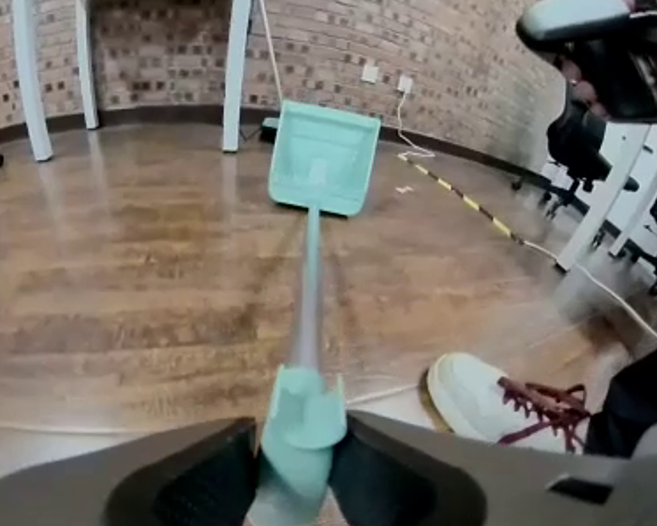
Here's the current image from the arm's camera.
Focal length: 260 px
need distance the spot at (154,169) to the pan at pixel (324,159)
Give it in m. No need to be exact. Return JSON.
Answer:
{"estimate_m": 0.49}
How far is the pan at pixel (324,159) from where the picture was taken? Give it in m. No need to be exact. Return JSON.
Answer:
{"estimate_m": 0.66}
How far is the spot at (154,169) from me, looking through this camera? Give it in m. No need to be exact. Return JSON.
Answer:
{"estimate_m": 0.65}
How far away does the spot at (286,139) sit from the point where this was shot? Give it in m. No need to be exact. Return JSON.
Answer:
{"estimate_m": 0.62}
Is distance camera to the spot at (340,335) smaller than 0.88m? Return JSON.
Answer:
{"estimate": true}
